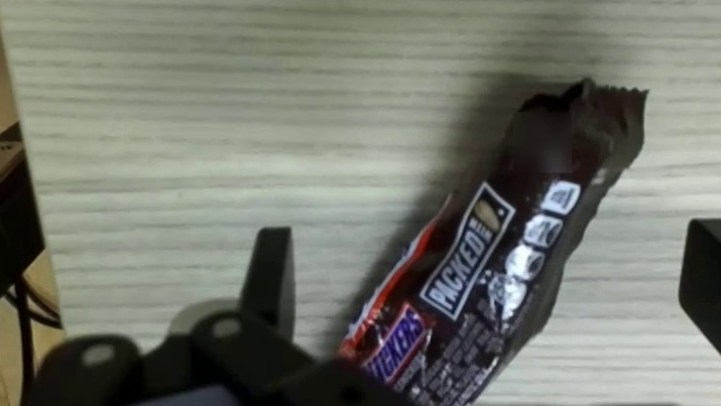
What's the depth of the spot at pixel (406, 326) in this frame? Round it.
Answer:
19 cm
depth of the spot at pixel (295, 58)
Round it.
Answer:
18 cm
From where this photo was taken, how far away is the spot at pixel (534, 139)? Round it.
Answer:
16 cm
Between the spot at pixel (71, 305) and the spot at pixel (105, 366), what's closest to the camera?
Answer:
the spot at pixel (105, 366)
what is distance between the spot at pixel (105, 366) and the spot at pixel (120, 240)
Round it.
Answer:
10 cm
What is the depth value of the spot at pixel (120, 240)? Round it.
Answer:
20 cm
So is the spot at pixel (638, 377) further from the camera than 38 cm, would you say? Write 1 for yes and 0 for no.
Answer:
0
